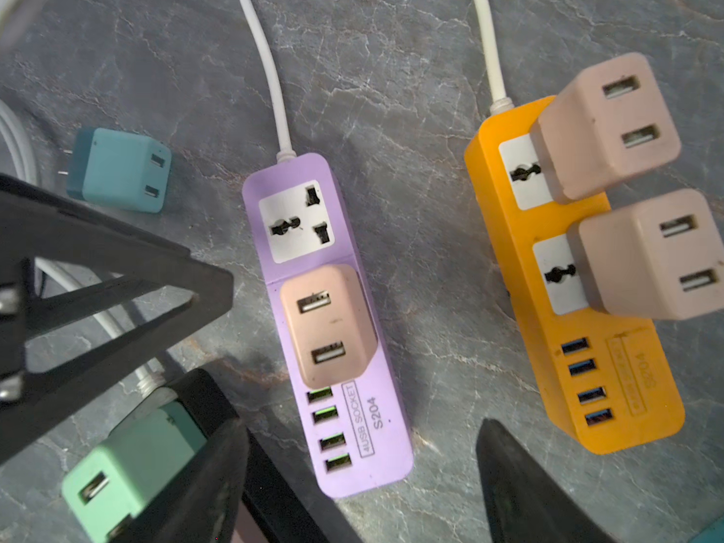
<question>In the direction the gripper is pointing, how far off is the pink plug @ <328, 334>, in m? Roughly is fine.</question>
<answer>Looking down the gripper's axis, the fingertips are behind the pink plug @ <328, 334> by 0.03 m.</answer>
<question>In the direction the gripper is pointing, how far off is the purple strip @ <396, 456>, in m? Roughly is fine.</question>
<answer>Looking down the gripper's axis, the fingertips are behind the purple strip @ <396, 456> by 0.04 m.</answer>
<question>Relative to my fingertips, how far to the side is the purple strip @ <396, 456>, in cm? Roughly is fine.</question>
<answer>Centering the tool tip on the purple strip @ <396, 456> calls for a sideways translation of 2 cm right.</answer>
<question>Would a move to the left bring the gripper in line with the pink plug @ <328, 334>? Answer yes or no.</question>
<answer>Yes</answer>
